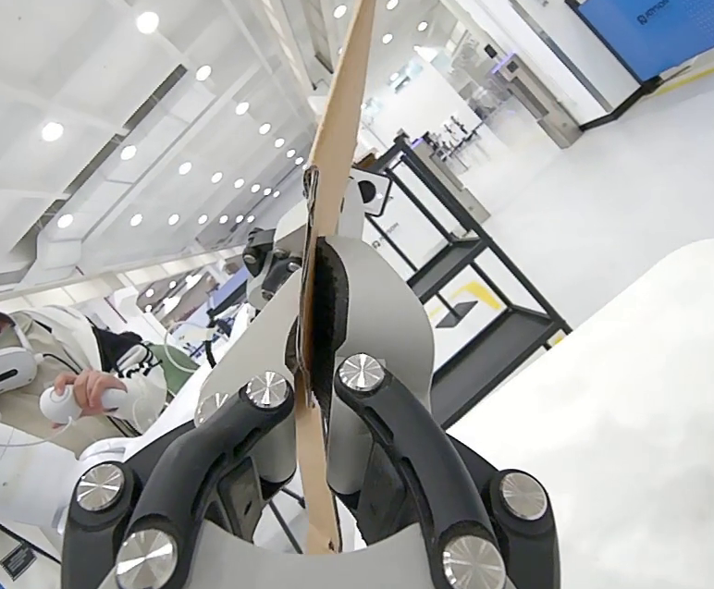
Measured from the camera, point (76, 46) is 317.4 centimetres away.
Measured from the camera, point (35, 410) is 69.2 centimetres away.
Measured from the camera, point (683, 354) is 43.2 centimetres away.
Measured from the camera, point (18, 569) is 59.3 centimetres away.
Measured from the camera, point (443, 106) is 493.7 centimetres away.
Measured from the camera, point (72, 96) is 350.1 centimetres away.
